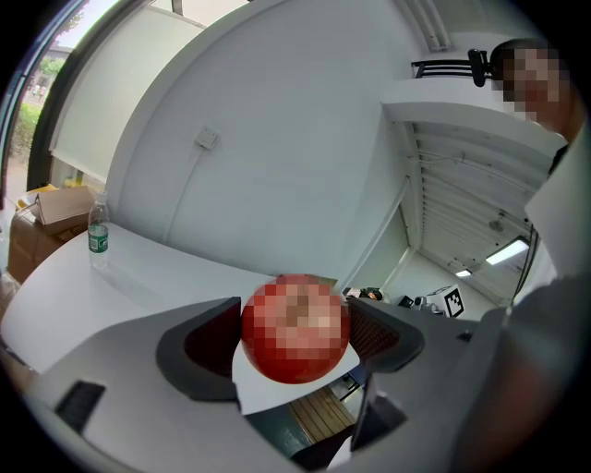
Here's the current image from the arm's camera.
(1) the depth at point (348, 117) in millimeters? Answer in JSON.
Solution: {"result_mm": 748}
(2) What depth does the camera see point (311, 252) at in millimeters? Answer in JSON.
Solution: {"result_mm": 1123}
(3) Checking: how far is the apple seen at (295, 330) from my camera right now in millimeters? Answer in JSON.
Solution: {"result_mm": 68}
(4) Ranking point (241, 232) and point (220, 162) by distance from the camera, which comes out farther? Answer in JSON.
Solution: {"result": "point (241, 232)"}
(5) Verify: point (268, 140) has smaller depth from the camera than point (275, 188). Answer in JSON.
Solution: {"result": true}
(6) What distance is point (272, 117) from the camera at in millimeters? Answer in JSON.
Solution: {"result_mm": 553}
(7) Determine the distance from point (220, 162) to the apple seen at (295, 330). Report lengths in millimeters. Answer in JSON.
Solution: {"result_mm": 687}
